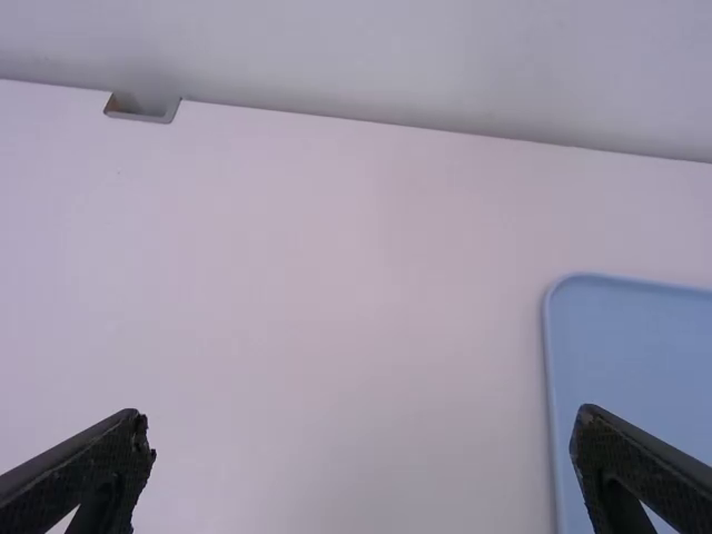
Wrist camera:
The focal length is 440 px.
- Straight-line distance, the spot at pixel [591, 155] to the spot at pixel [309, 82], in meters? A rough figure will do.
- 0.27 m
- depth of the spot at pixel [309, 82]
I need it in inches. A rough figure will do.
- 16 in
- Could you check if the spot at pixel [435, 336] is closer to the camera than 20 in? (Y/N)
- Y
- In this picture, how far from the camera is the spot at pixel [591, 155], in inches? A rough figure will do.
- 16 in
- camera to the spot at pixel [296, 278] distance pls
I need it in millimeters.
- 330 mm
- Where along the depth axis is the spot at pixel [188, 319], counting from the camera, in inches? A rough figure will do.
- 12 in
